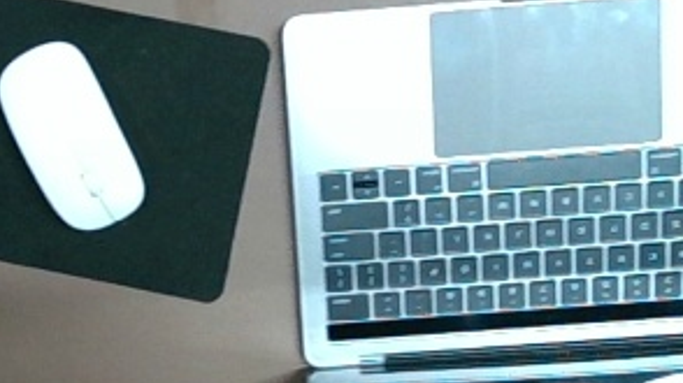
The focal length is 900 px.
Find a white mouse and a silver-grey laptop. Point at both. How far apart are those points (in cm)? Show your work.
White mouse: at (68, 138), depth: about 51.8 cm
Silver-grey laptop: at (540, 179), depth: about 53.1 cm
Difference in the image plane: about 27.7 cm
Depth difference = 53.1 - 51.8 = 1.3 cm
Straight-line distance = sqrt(difference in the image plane^2 + depth difference^2) = sqrt(27.7^2 + 1.3^2) = 27.7 cm
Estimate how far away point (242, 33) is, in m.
0.529
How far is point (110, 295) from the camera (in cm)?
55.7
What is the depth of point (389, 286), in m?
0.544
